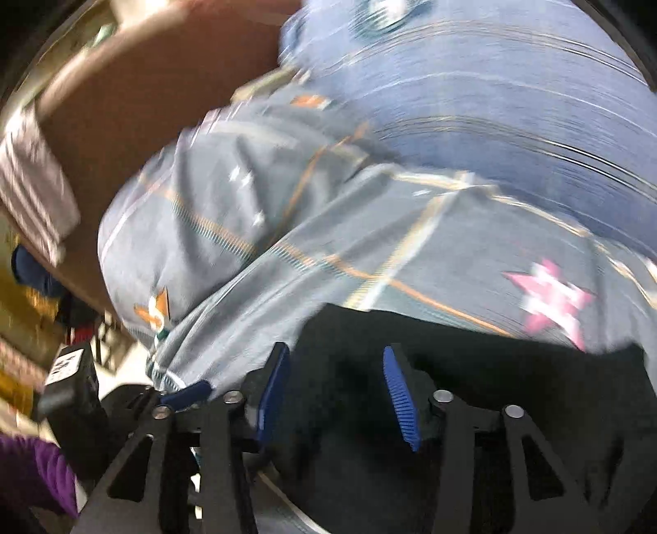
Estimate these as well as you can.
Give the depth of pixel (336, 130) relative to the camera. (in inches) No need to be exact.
14
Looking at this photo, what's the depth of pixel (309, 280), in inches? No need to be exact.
10
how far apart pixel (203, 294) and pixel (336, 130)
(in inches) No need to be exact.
12
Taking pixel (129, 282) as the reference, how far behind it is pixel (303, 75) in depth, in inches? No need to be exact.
6
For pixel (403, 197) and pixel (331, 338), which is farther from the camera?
pixel (403, 197)
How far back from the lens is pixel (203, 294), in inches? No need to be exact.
11
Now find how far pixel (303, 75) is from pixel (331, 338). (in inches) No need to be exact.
20
